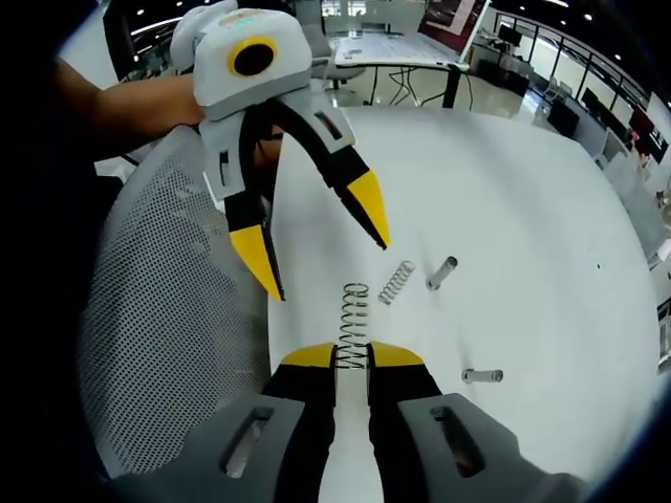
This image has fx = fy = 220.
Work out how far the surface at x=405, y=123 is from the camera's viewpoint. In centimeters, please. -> ~40.5 cm.
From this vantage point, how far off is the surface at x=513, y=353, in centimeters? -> ~18.2 cm.
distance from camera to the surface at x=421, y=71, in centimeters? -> ~253.5 cm.
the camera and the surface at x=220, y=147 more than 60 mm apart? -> Yes.
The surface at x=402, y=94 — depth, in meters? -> ~1.979 m.
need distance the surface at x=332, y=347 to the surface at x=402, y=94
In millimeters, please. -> ~2645 mm.
